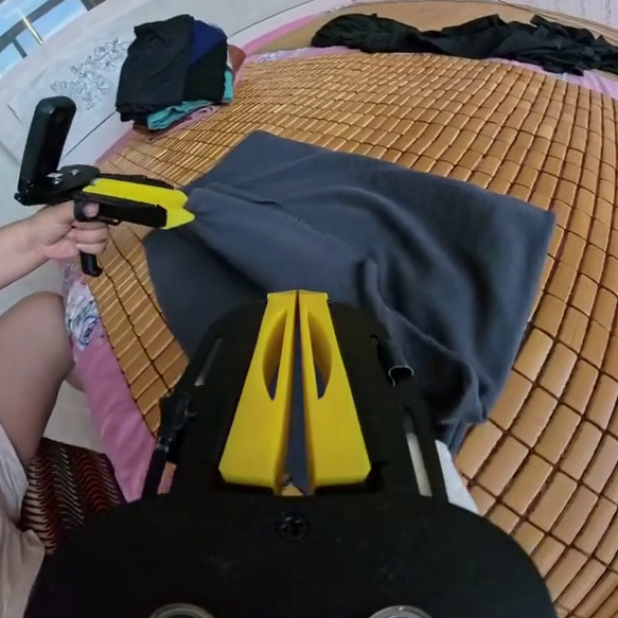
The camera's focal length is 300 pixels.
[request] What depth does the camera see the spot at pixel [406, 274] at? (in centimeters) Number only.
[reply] 23.2
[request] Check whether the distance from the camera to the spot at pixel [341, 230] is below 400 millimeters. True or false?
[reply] true
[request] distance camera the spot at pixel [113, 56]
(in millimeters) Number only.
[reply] 694
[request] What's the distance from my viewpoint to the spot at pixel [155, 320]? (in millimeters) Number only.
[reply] 306
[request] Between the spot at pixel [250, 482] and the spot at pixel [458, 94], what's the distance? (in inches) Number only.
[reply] 20.9
